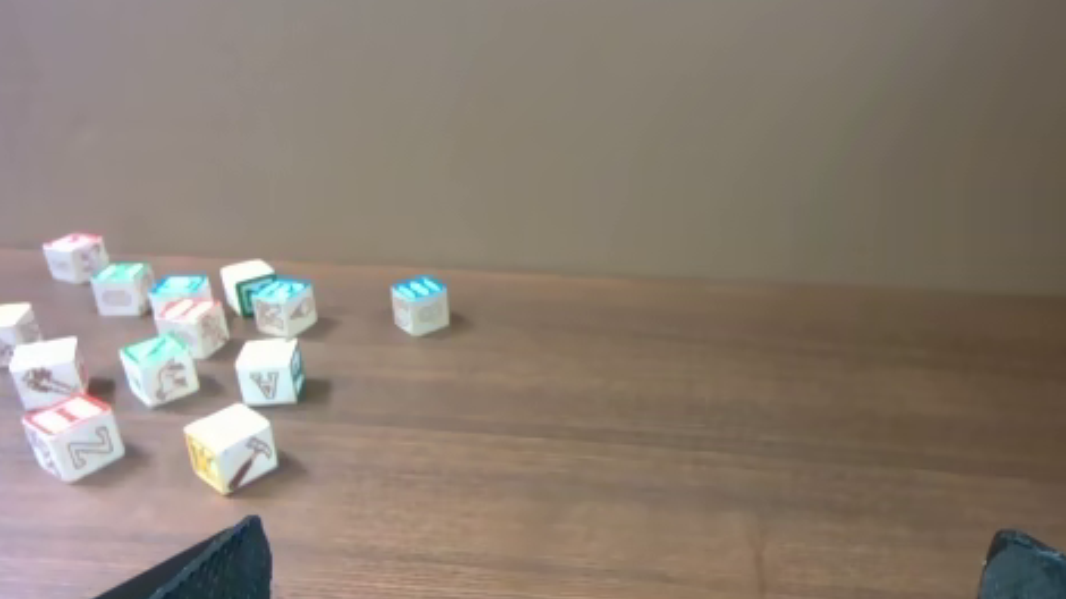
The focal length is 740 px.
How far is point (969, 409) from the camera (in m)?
0.476
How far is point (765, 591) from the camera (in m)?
0.331
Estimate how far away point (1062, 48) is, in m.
0.558
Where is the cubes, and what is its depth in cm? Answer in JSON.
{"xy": [157, 364], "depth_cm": 43.3}
